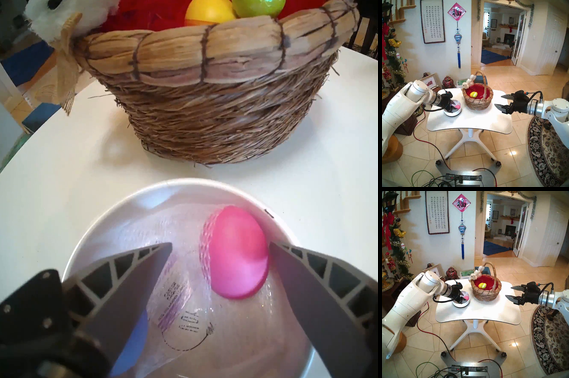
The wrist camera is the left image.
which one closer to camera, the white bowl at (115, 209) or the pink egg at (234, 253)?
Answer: pink egg
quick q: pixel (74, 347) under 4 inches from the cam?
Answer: yep
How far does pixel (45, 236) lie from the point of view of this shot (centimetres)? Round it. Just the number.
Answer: 20
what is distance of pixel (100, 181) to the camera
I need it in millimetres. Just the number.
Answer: 218
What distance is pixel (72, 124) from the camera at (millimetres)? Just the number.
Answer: 276
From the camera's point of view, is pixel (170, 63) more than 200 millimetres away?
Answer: nope
